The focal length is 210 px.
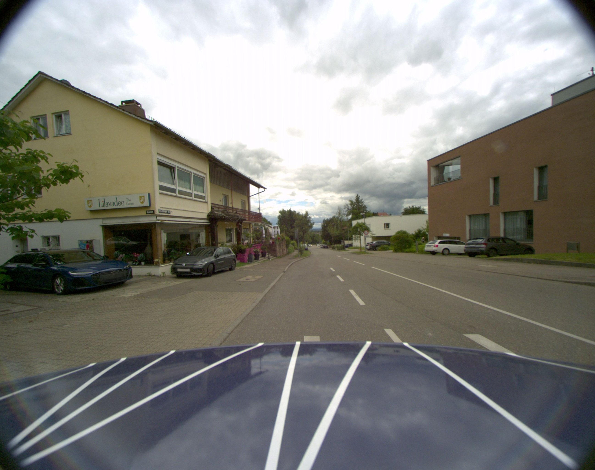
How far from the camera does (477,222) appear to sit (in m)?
21.1

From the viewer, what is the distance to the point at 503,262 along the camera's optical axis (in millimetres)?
11671

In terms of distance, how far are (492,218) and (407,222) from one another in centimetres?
3029

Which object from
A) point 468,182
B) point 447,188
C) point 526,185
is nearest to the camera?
point 526,185

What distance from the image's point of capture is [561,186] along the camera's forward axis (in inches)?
577

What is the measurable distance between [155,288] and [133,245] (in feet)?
26.3

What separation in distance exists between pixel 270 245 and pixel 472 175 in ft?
72.1

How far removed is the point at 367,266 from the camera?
497 inches

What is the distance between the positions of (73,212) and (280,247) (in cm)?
1925

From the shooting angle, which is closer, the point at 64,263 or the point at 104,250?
the point at 64,263

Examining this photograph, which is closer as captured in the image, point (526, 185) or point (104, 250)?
point (104, 250)

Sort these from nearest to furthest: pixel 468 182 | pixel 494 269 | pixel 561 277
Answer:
pixel 561 277 → pixel 494 269 → pixel 468 182

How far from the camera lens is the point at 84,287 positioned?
6651mm

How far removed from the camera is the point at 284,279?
1003 centimetres

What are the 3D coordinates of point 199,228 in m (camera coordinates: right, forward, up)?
(-6.36, 13.43, 0.57)

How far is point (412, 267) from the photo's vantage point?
11540 mm

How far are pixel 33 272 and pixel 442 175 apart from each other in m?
33.1

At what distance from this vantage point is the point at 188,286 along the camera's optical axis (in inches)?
332

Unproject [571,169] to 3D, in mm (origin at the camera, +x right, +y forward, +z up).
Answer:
(18440, 14108, 4549)

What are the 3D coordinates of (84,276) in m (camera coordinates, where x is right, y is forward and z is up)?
(-6.86, 6.71, -1.27)

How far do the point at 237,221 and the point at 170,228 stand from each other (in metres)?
6.54

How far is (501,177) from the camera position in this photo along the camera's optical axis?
18188 mm

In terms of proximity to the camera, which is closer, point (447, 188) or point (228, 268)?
point (228, 268)
